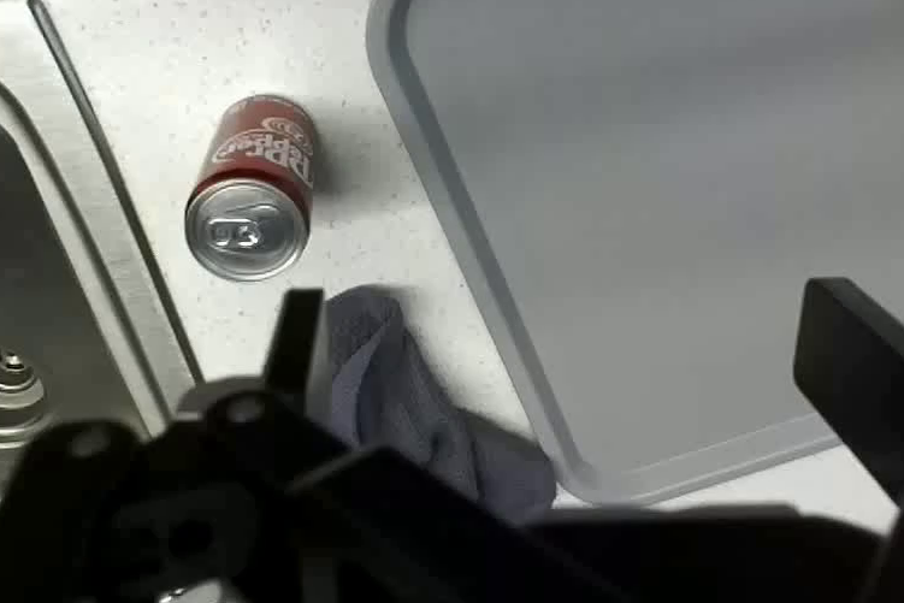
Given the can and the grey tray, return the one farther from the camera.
The grey tray is farther.
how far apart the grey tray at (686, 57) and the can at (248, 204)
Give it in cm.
24.5 cm or so.
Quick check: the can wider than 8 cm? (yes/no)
No
